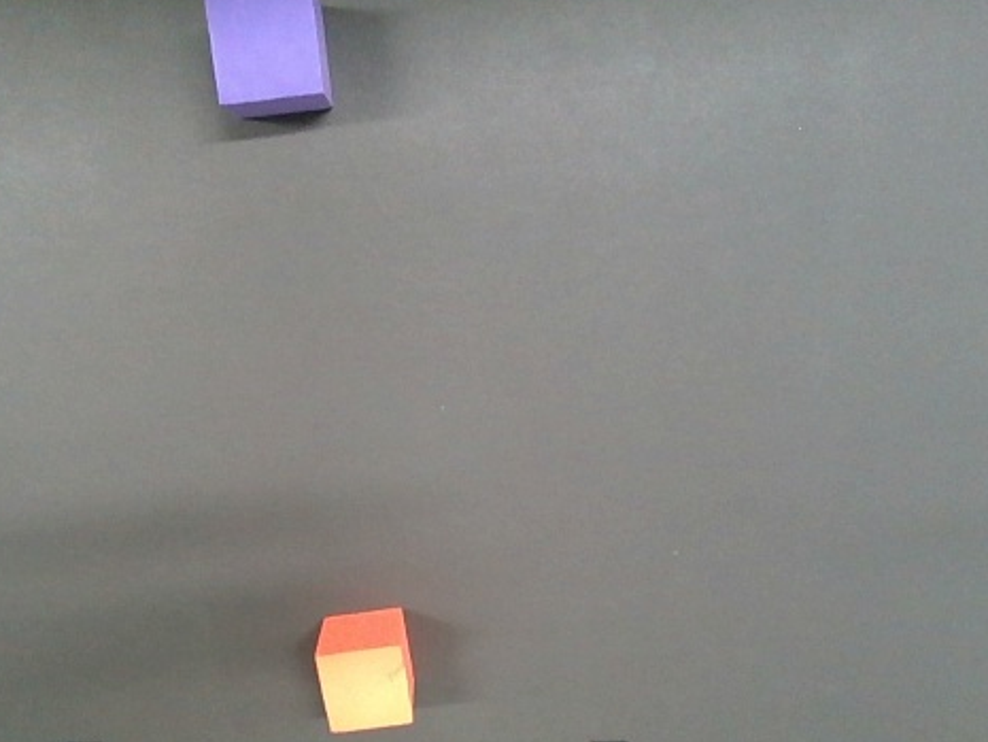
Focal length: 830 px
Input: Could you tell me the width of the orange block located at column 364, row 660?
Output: 6.3 cm.
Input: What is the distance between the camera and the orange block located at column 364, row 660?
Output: 56.3 cm.
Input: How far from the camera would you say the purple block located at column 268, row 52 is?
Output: 45.7 cm.
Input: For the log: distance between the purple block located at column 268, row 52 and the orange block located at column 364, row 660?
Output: 38.1 cm.
